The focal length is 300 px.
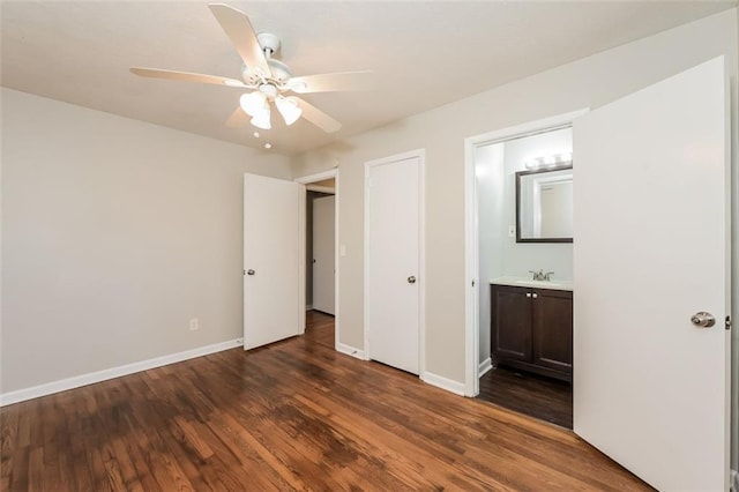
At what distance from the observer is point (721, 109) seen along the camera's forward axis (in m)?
1.31

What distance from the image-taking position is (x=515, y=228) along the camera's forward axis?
331 cm

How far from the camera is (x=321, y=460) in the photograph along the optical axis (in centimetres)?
172

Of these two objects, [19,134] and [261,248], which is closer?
[19,134]

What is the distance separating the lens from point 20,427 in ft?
6.64

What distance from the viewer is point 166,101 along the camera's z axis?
8.27ft

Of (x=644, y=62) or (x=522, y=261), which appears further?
(x=522, y=261)

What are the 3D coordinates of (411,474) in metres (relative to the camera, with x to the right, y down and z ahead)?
(0.23, 1.24, 1.61)

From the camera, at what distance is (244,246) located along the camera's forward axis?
11.7ft

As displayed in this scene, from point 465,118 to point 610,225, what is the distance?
134 centimetres

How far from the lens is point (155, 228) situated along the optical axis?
306 cm

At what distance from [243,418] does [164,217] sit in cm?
221

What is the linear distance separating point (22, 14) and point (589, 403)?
3.88 metres

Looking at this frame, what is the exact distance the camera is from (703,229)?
4.43 ft

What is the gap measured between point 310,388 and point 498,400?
1.56 meters

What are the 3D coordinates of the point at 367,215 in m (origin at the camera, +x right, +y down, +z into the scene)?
(-0.02, -0.33, 3.21)

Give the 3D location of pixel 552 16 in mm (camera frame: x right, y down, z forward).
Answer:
(969, -1213, 1569)

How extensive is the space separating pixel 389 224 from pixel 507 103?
1437 mm

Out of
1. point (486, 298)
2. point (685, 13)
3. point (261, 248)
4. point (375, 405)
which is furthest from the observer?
point (261, 248)

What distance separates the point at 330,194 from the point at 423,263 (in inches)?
122

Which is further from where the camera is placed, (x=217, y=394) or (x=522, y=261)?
(x=522, y=261)

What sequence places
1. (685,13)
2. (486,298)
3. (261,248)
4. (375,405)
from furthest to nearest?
1. (261,248)
2. (486,298)
3. (375,405)
4. (685,13)

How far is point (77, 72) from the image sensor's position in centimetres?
210
